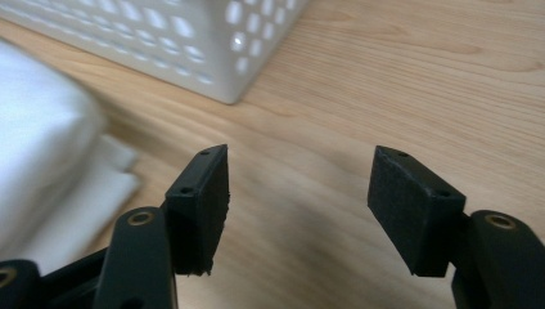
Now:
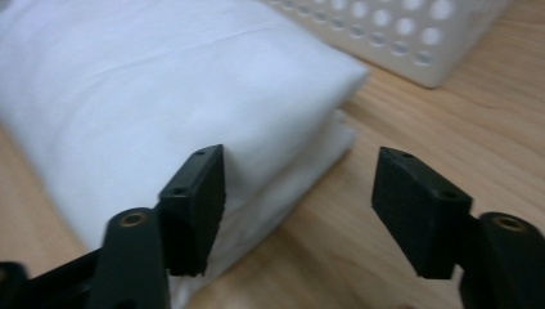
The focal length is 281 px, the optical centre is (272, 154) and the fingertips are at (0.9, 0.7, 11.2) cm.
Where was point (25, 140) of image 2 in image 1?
out of view
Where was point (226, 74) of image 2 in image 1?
out of view
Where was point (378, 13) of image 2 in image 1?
[141, 33]
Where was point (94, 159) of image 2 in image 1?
out of view
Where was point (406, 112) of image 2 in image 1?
[205, 136]
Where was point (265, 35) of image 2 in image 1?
out of view
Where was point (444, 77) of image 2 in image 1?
[243, 90]
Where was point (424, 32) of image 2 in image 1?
[187, 51]
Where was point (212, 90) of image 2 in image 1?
out of view
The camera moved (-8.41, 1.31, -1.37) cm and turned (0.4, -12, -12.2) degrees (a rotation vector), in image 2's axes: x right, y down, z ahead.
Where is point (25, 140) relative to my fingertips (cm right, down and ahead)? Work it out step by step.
Same point in image 1: out of view, so can't triangulate
Estimated depth: about 16.3 cm
Right of the camera: about -14.5 cm
Down from the camera: about -0.8 cm
From the fingertips = (right, down, depth) - fingertips = (-14.5, -0.8, 16.3) - (0.9, 0.7, 11.2) = (-15.4, -1.5, 5.1) cm
Between the fingers? no
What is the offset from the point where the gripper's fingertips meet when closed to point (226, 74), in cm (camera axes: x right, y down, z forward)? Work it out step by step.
Same point in image 1: out of view, so can't triangulate
Estimated depth: about 12.3 cm
Right of the camera = (x - centre x) * depth / focal length = (226 - 272) * 12.3 / 281 = -2.0 cm
Down from the camera = (y - centre y) * depth / focal length = (74 - 154) * 12.3 / 281 = -3.5 cm
From the fingertips = (right, down, depth) - fingertips = (-2.0, -3.5, 12.3) - (0.9, 0.7, 11.2) = (-2.9, -4.2, 1.1) cm
Between the fingers? no
